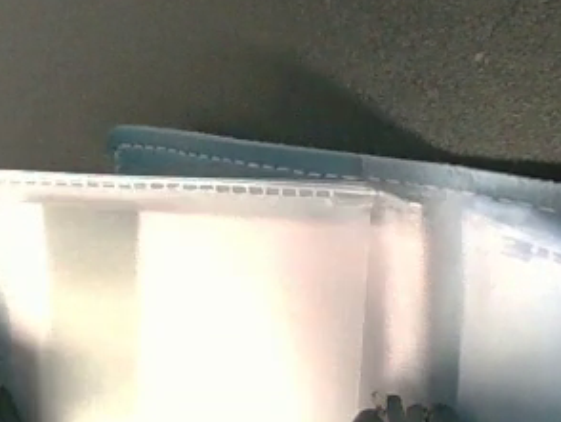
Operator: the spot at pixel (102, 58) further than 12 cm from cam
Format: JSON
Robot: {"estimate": true}
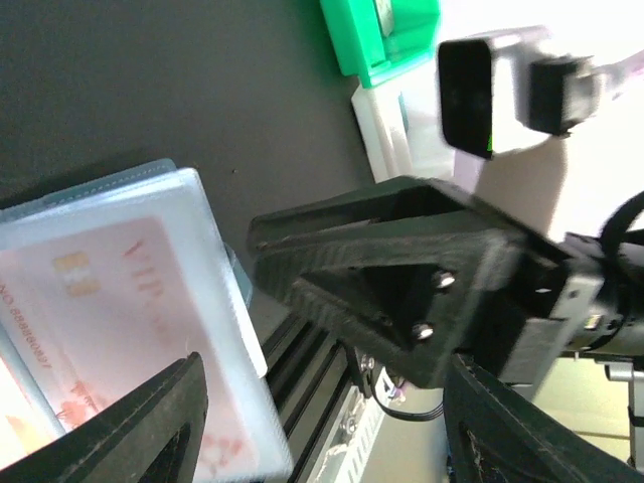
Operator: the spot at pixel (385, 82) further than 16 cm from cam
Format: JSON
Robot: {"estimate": true}
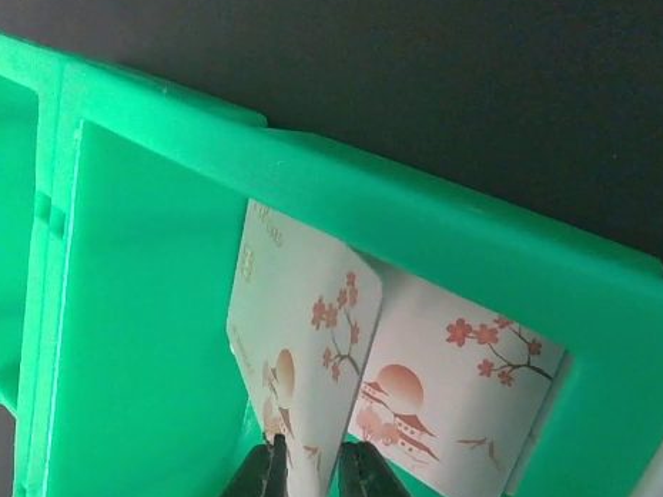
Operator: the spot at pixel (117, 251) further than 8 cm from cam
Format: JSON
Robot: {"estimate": true}
